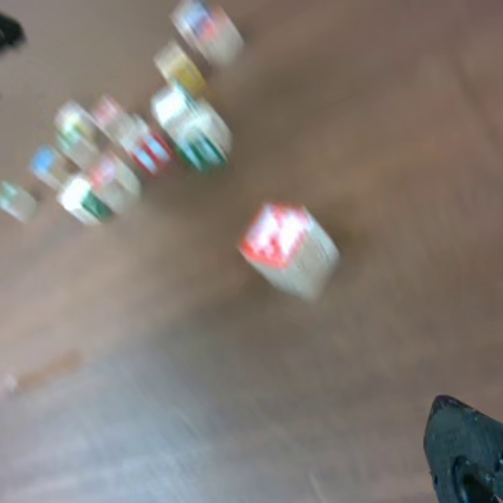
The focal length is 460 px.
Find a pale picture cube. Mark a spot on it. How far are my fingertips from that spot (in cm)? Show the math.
Where the fingertips would meet: at (207, 416), depth ≈ 9.5 cm
Pale picture cube: at (288, 246), depth ≈ 21.3 cm
Ahead = object depth − fingertip depth = 21.3 − 9.5 = 11.8 cm
Right of the fingertips ≈ 3.8 cm
Down from the fingertips ≈ -3.7 cm
Total distance = √(ahead² + right² + down²) = √(11.8² + 3.8² + (-3.7)²) = 12.9 cm
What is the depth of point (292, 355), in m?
0.216
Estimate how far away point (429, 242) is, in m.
0.202
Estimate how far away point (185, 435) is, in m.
0.231
